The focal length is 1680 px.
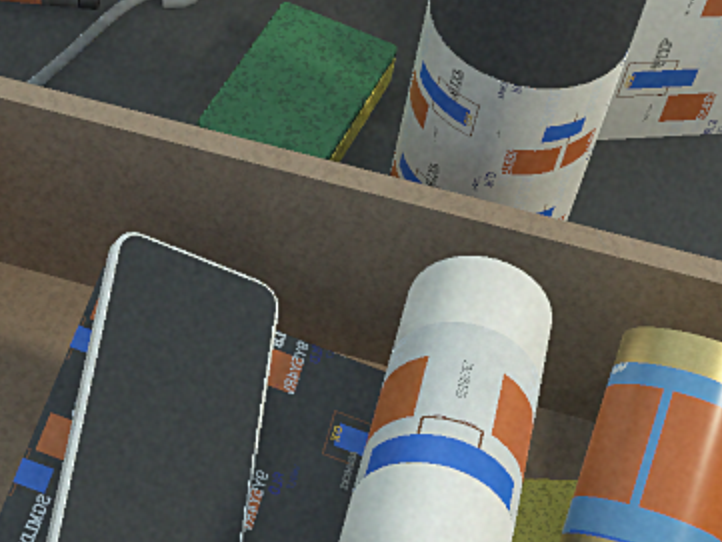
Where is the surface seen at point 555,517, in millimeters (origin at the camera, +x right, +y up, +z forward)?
(82, -105, 726)

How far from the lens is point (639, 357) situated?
66.9cm

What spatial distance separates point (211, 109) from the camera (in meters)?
0.849

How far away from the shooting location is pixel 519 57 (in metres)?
0.693

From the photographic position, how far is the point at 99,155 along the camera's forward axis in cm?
72.6

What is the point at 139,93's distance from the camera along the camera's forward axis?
88.6cm

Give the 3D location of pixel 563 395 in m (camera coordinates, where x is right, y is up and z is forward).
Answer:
(0.092, -0.057, 0.782)

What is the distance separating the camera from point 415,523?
0.581 meters

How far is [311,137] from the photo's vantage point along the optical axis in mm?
846

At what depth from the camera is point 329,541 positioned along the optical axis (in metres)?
0.664

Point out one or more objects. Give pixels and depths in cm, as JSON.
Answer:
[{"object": "phone", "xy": [163, 445], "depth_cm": 63.8}, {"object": "bottle", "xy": [667, 459], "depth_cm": 64.7}]
